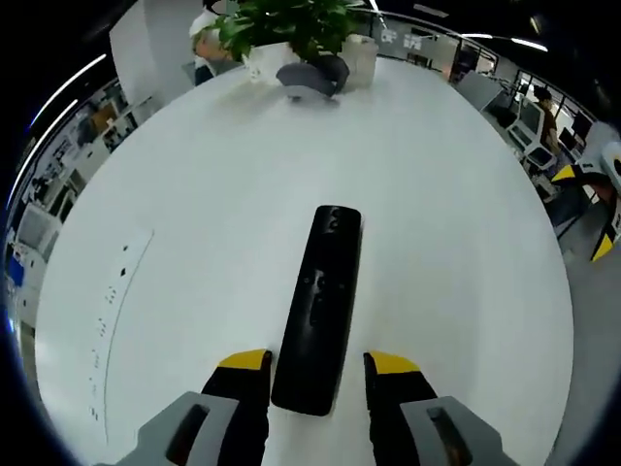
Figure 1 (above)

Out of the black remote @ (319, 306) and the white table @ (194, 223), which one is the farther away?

the white table

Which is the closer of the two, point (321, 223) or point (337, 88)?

Looks like point (321, 223).

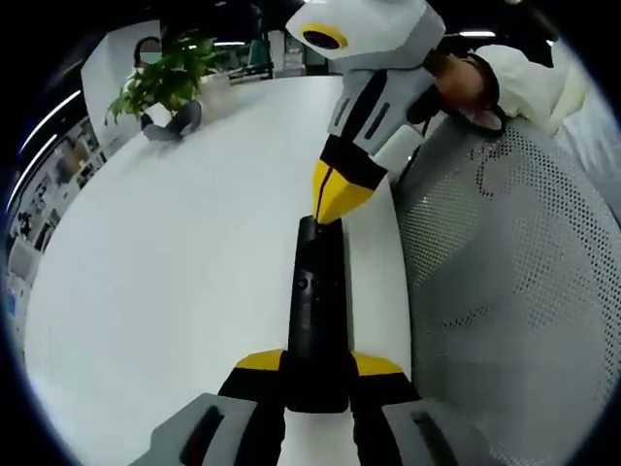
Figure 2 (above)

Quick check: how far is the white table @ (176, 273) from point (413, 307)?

Somewhere around 0.213 metres.

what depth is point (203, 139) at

0.354 metres.

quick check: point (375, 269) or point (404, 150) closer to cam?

Point (404, 150) sits closer.

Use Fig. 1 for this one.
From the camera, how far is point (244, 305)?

That's 0.143 metres.

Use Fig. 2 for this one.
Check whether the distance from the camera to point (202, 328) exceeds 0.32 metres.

No

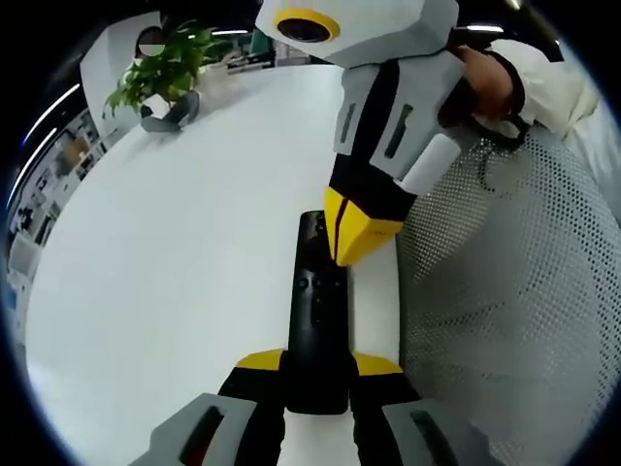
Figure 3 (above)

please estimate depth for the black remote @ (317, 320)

Looks like 0.127 metres.

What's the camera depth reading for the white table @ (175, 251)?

Roughly 0.169 metres from the viewpoint.

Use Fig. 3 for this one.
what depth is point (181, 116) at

It's 0.359 metres away.

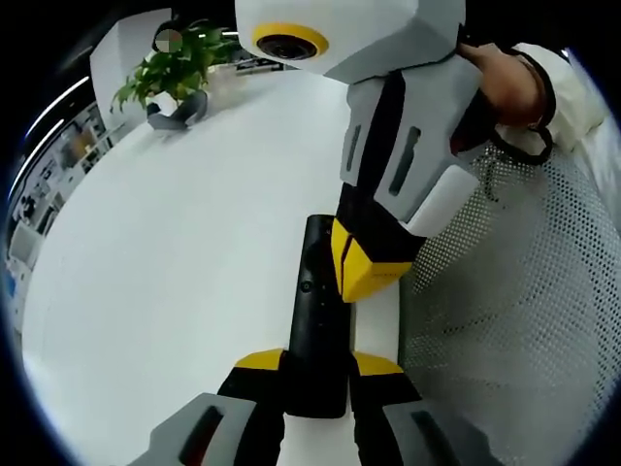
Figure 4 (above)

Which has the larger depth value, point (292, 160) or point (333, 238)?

Farther: point (292, 160)

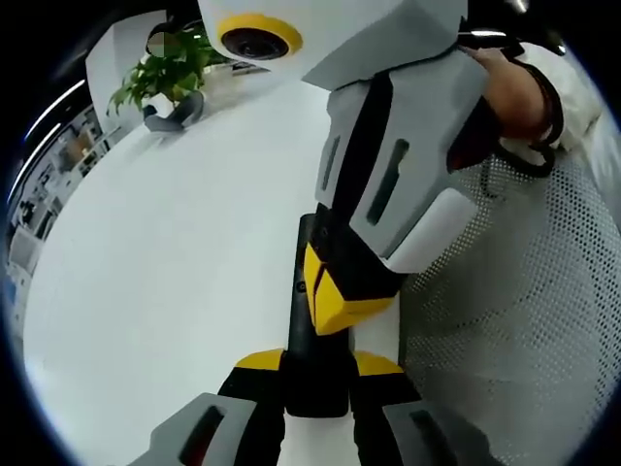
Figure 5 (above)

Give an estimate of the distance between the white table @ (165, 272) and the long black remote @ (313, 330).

Close to 0.154 metres.

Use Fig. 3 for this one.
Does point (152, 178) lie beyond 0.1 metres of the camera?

Yes

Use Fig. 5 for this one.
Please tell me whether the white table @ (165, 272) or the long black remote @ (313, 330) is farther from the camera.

Probably the white table.

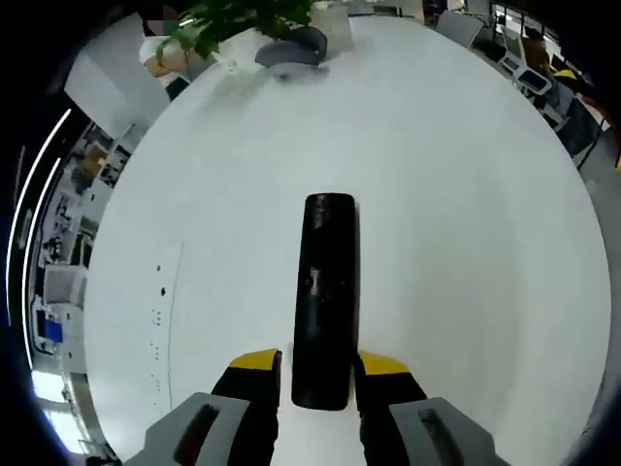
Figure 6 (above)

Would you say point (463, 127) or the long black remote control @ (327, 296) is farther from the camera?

The farther one is point (463, 127).

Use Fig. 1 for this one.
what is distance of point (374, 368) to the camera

Roughly 0.085 metres.

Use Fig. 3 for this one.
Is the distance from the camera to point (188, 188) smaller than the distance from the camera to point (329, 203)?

No

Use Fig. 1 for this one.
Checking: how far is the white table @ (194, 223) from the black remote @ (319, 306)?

They're about 0.158 metres apart.

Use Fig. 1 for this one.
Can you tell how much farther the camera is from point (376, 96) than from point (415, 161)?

Point (376, 96) is 0.118 metres farther back.

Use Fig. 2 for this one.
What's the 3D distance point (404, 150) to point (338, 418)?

My estimate is 0.166 metres.

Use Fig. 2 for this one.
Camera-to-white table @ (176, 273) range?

I'd estimate 0.159 metres.

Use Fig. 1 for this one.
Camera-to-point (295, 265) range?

It's about 0.159 metres away.

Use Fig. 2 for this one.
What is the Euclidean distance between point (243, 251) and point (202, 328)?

They're about 0.076 metres apart.

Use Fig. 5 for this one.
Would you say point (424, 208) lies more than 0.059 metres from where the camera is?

No

